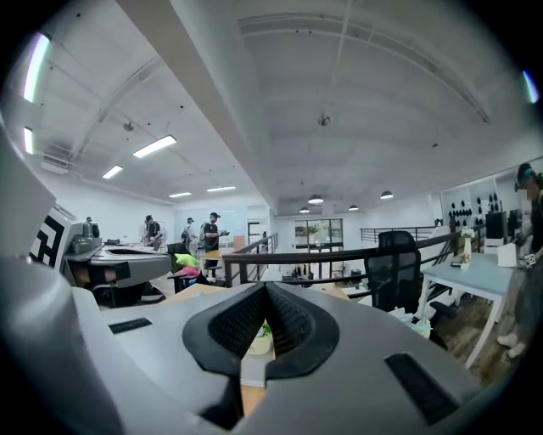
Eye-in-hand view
**Please tell me the depth of the point at (x=375, y=133) as seen from the camera. [feet]**
8.0 ft

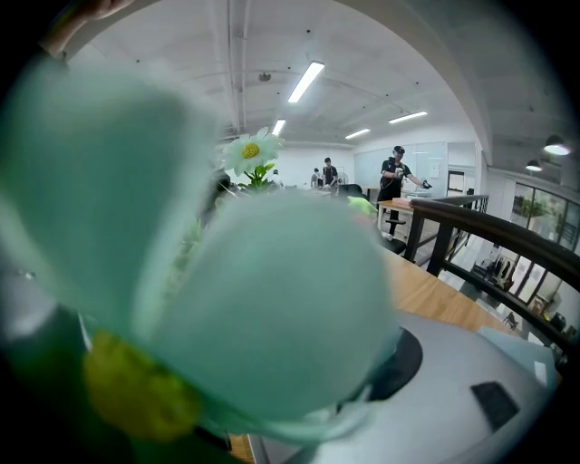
**Please tell me the depth of the point at (x=287, y=105) as seen from the camera. [feet]**
10.6 ft

